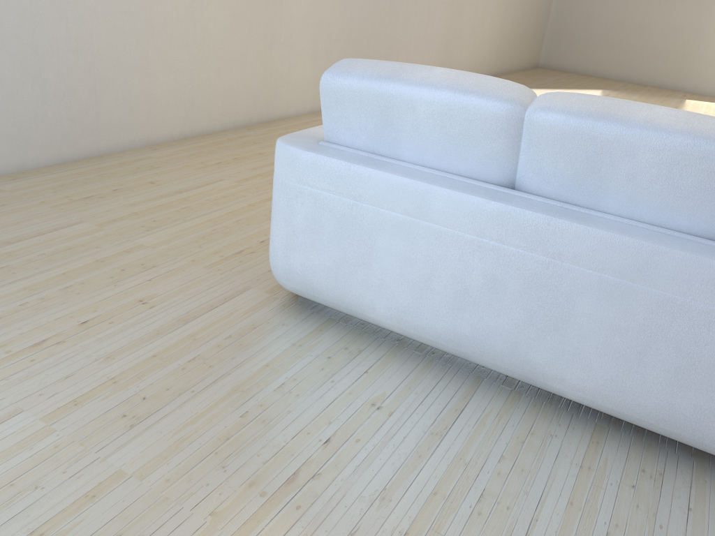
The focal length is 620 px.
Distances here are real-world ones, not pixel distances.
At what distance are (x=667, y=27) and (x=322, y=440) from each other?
1094 centimetres

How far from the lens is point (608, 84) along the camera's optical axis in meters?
9.94

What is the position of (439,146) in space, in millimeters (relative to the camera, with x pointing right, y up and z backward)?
(238, 351, -1796)

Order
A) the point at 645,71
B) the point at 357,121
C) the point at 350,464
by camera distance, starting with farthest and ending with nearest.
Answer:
the point at 645,71 → the point at 357,121 → the point at 350,464

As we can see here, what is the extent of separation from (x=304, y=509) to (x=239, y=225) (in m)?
1.66

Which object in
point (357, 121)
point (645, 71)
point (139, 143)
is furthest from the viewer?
point (645, 71)

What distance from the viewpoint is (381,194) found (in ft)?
5.94

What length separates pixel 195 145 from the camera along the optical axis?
392 cm

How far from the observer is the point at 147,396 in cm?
164

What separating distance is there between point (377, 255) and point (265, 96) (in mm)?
3114

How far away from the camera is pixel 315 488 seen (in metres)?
1.42

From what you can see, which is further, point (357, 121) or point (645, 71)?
point (645, 71)

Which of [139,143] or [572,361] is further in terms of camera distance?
[139,143]

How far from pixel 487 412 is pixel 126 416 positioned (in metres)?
0.97

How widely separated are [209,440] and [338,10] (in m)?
4.43

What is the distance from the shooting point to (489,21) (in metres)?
8.35

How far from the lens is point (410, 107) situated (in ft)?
5.79

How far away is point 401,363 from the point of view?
75.7 inches

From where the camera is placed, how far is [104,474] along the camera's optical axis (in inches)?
54.4

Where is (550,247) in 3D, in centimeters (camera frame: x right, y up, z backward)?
(50, 5, -161)

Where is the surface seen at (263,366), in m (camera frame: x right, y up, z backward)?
(-0.28, -0.29, -1.83)

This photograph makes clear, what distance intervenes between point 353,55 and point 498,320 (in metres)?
4.35
